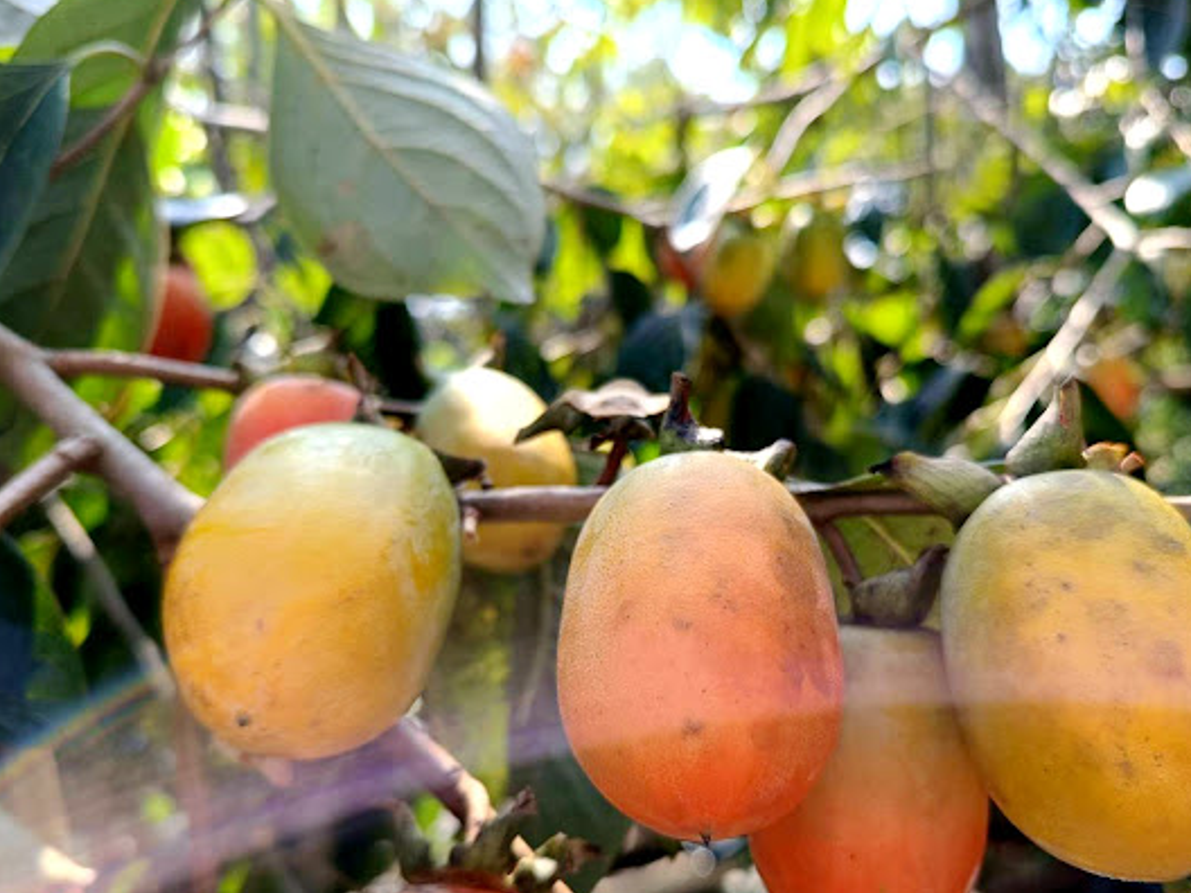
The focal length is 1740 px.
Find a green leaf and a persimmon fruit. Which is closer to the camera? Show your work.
Green leaf: pixel (400, 170), depth: about 27.2 cm
Persimmon fruit: pixel (1108, 677), depth: about 18.0 cm
Depths: 18.0 < 27.2
Closer to the camera: persimmon fruit
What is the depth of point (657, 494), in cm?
19.1
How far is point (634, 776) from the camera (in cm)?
18.2
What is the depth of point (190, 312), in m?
0.36
